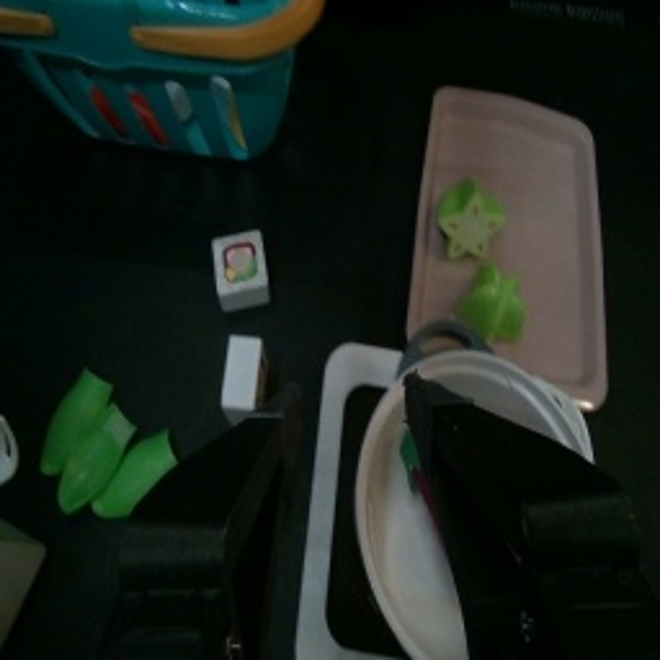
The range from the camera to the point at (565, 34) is 42.0 centimetres.
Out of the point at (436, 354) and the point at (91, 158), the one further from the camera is the point at (91, 158).
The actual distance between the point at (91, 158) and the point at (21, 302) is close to 10.8 centimetres.
